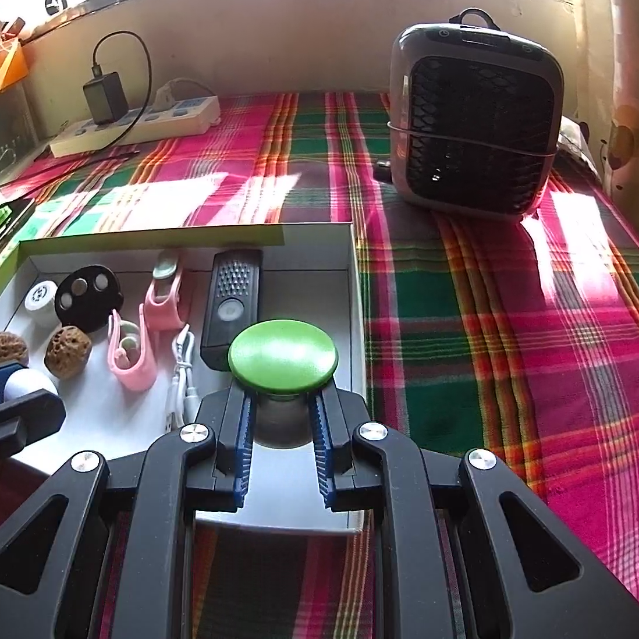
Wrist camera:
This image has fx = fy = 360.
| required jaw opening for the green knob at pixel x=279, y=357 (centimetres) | 3 |
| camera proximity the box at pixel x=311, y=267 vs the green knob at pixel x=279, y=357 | green knob |
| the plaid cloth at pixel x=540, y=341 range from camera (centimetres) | 16 |
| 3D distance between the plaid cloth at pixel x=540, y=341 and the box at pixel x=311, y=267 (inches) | 6 |
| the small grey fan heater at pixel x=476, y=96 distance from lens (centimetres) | 17 |
